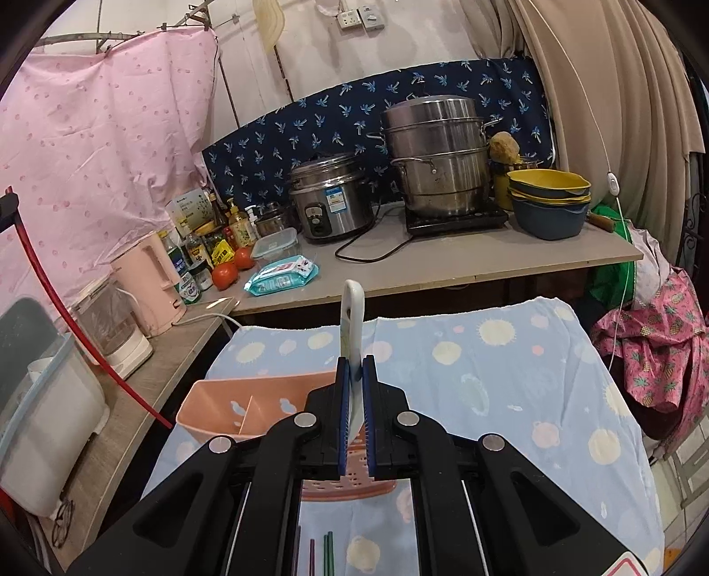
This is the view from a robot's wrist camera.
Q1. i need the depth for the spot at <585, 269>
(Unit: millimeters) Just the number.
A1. 557

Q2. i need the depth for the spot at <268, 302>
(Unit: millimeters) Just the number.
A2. 633

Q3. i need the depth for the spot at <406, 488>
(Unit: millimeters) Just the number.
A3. 239

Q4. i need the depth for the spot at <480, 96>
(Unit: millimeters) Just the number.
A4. 730

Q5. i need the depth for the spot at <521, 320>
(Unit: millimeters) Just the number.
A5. 405

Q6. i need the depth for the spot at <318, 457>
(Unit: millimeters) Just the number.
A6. 63

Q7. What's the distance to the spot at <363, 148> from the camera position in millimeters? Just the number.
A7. 931

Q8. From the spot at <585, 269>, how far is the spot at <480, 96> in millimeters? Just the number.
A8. 705

